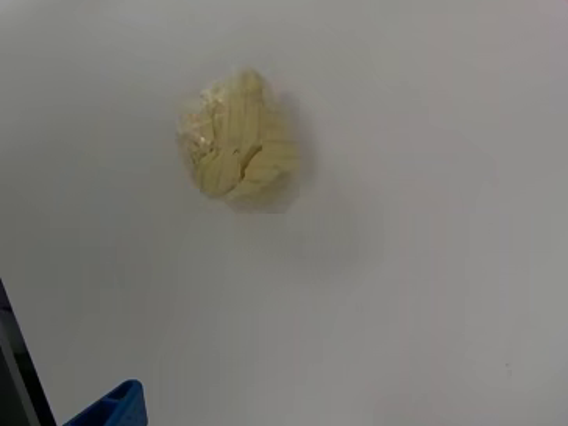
Side to side, the width of the trash at 236,138 is about 6 cm.
